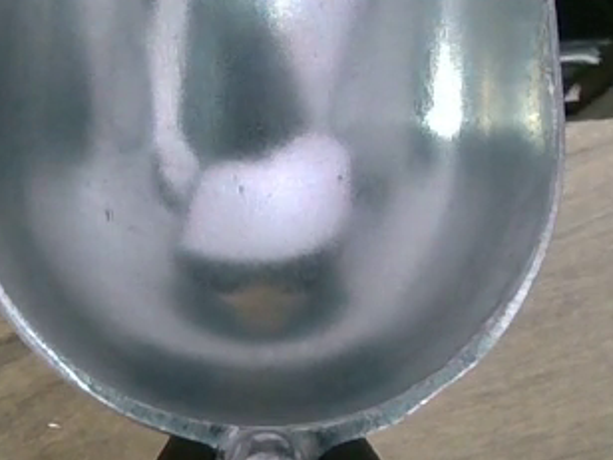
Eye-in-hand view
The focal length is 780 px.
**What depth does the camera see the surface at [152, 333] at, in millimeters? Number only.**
80

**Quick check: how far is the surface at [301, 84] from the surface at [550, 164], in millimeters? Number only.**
29

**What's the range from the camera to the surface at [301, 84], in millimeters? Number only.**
90

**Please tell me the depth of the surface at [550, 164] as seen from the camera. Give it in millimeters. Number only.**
79

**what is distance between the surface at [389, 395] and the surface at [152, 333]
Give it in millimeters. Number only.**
25

